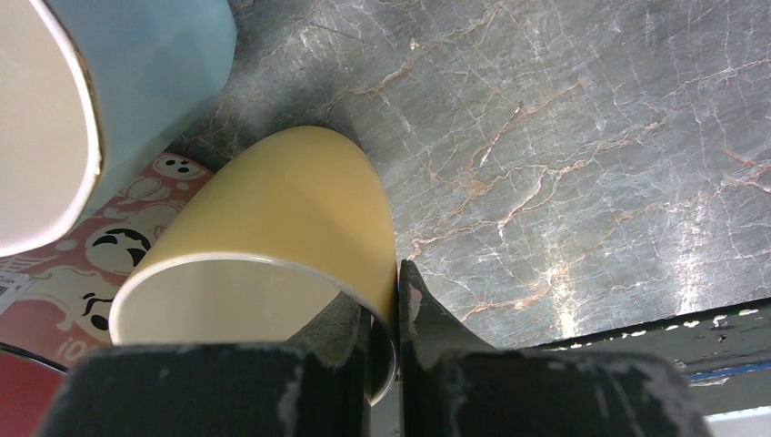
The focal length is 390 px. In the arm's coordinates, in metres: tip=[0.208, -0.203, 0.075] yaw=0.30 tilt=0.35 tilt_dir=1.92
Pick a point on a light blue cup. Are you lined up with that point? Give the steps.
Light blue cup: at (137, 73)
Spot straight below the gripper: (389, 190)
Gap right in the image ~ -0.052 m
Gap up in the image ~ 0.077 m
Image right, in the arm's axes = (cos(yaw), sin(yaw)) = (cos(0.30), sin(0.30)) = (0.955, 0.296)
Image up, in the arm's axes = (-sin(yaw), cos(yaw)) = (-0.296, 0.955)
Move = gap right * image right + gap up * image up = -0.052 * (0.955, 0.296) + 0.077 * (-0.296, 0.955) = (-0.072, 0.058) m
New position = tip + move = (0.208, -0.203) + (-0.072, 0.058) = (0.136, -0.145) m
Distance to move = sqrt((-0.072)**2 + 0.058**2) = 0.092 m
Lined up (within 0.02 m)? 0.092 >= 0.02, so no
